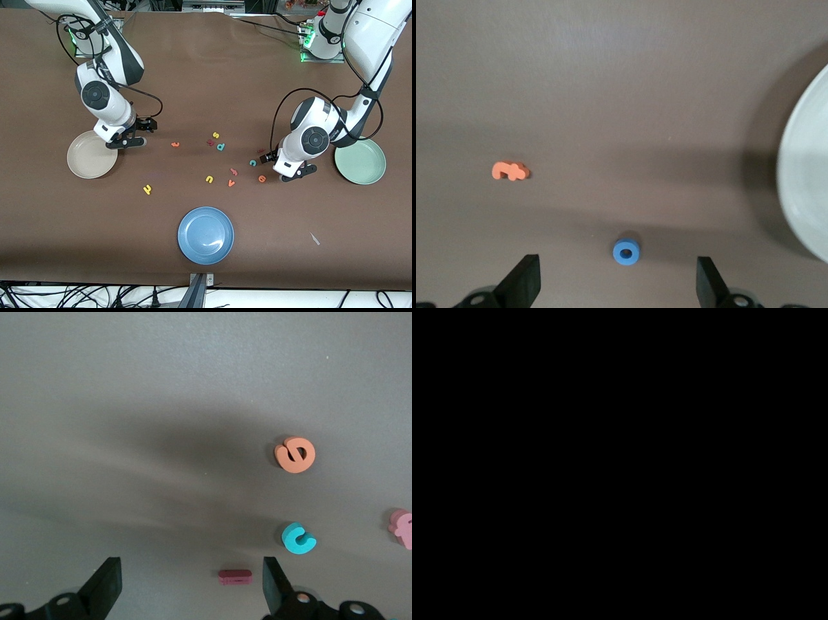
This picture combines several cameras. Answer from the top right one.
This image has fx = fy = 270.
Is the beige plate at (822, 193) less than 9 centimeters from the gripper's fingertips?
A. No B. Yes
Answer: A
